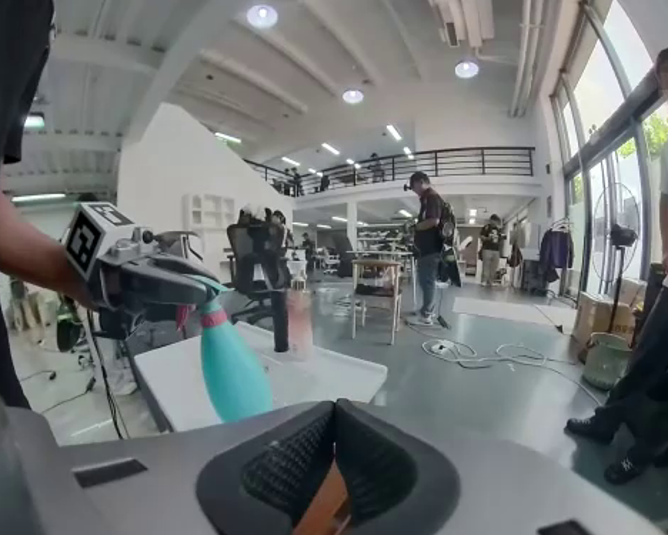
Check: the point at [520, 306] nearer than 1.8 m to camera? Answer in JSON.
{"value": false}

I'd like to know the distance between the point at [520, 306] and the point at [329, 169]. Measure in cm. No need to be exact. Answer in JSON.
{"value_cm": 717}

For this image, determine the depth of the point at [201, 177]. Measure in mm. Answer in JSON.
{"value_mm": 3897}

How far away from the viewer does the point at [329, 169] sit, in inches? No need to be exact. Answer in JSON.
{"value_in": 303}

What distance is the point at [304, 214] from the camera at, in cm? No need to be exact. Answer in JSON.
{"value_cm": 799}

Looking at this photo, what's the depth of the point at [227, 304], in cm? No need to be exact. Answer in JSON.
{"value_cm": 308}

